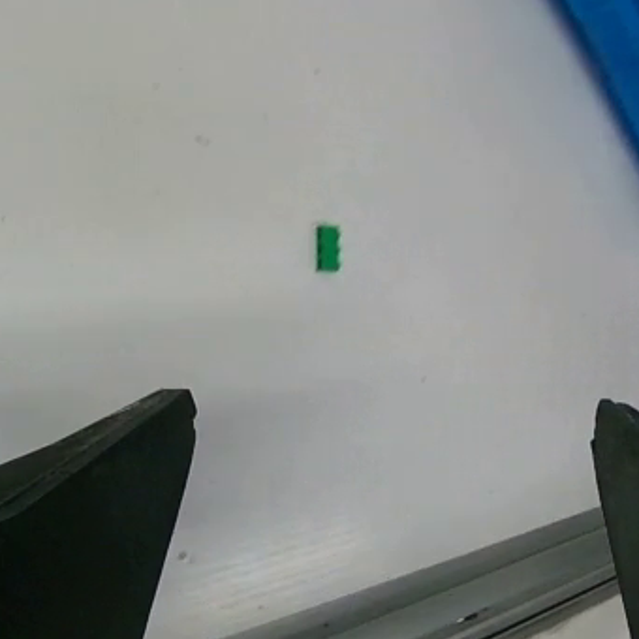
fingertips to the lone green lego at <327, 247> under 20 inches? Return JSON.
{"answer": true}
